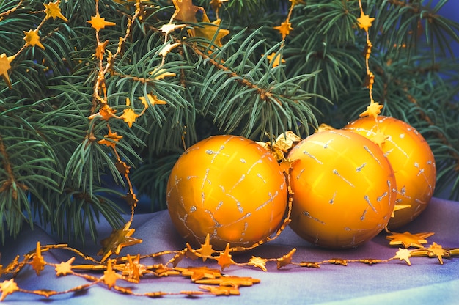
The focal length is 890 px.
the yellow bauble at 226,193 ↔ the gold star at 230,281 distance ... 1.9 in
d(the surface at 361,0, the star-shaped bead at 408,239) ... 5.5 in
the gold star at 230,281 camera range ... 16.0 in
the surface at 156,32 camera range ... 17.7 in
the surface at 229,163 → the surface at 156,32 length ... 3.0 in
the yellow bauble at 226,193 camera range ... 17.1 in
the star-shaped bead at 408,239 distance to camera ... 18.9 in
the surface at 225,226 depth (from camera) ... 17.2 in
